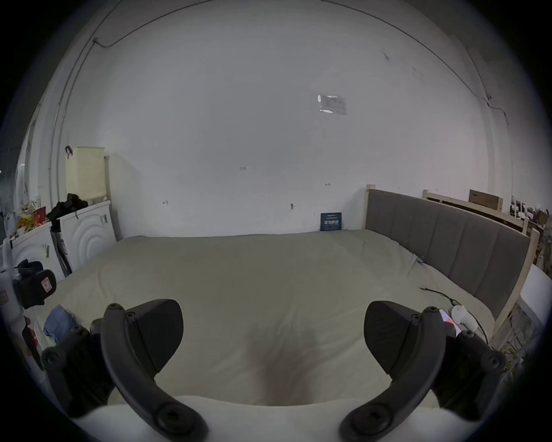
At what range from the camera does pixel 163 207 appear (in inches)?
43.40

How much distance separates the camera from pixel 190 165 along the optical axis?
1.044 metres

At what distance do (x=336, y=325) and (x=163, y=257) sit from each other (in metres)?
0.891

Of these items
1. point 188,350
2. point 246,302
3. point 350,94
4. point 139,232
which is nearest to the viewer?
point 188,350

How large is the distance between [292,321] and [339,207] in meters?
0.994

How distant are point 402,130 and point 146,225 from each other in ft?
8.000

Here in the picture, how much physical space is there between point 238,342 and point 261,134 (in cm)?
114.7

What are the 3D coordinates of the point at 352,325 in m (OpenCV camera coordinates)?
(0.215, 0.294, 0.368)

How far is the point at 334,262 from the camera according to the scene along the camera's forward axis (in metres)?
0.709

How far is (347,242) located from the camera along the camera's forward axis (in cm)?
91.6

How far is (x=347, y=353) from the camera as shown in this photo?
0.944 ft

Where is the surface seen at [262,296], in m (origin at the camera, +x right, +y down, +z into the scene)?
(-0.045, 0.257, 0.523)

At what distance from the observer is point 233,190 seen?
1.118 meters

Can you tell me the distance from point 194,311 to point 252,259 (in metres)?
0.403

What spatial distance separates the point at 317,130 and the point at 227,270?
3.540ft

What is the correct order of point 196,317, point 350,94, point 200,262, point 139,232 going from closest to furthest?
point 196,317, point 200,262, point 350,94, point 139,232

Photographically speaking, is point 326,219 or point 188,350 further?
point 326,219

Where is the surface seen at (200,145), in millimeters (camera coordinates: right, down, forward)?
(-542, -544, 1014)

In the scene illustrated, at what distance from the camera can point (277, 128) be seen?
1.026m

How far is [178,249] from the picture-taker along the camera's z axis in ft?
2.932

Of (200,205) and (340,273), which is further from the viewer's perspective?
(200,205)

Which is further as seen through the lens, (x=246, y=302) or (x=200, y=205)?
(x=200, y=205)

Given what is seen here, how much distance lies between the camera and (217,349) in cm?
31.0
